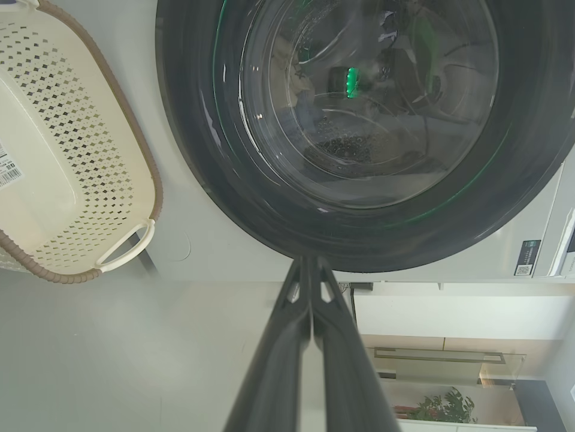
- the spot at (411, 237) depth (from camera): 402 millimeters
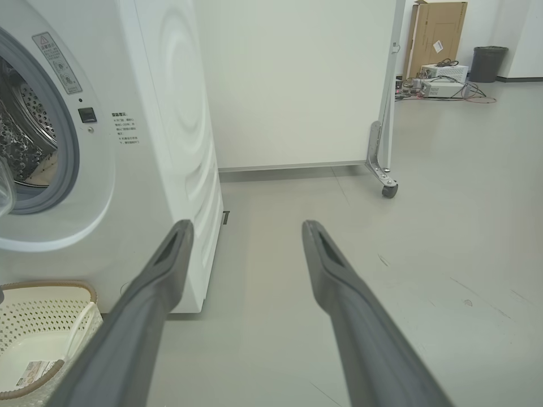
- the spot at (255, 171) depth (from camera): 1318 millimeters
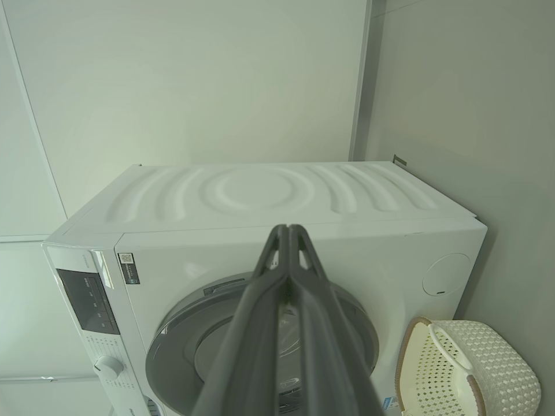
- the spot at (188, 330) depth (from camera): 534 millimeters
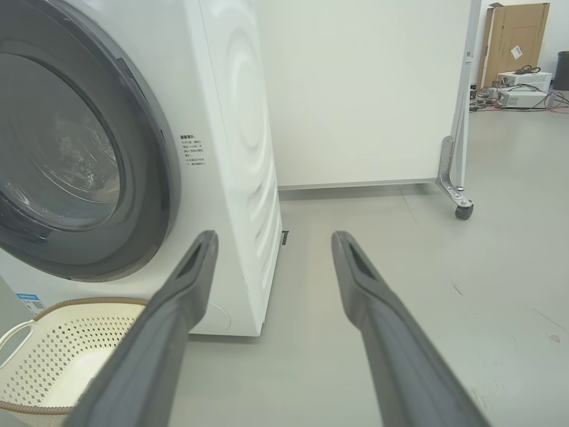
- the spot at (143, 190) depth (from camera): 432 millimeters
